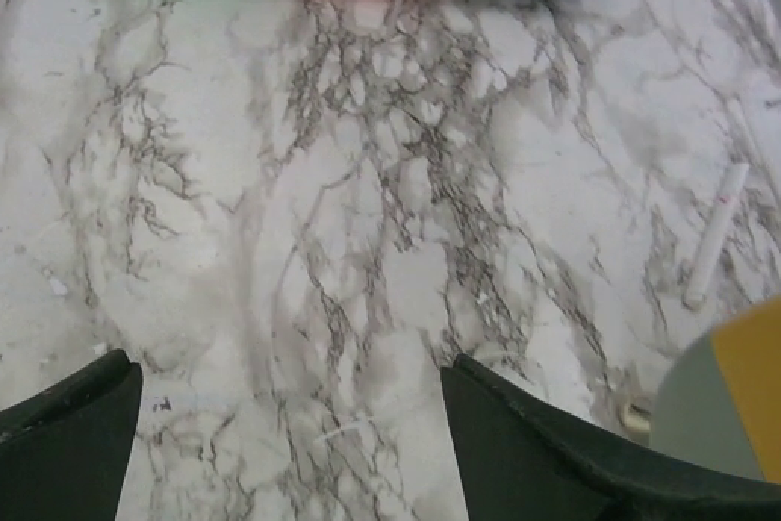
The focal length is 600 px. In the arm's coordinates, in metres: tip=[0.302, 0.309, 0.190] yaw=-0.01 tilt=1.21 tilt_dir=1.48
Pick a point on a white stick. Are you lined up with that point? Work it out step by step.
White stick: pixel (725, 202)
Where the gripper would land, going straight down: (239, 440)
Error right in the picture ≈ 0.331 m
Error up in the picture ≈ 0.161 m
Picture right, in the arm's axes = (cos(yaw), sin(yaw)) = (cos(-0.01), sin(-0.01)) = (1.000, -0.010)
Picture up, in the arm's axes = (-sin(yaw), cos(yaw)) = (0.010, 1.000)
Move = error right × picture right + error up × picture up = 0.331 × (1.000, -0.010) + 0.161 × (0.010, 1.000) = (0.333, 0.158) m
Goal = tip + move = (0.302, 0.309) + (0.333, 0.158) = (0.635, 0.467) m
Length of the move = √(0.333² + 0.158²) = 0.369 m
Lined up (within 0.02 m)? 0.369 ≥ 0.02, so no
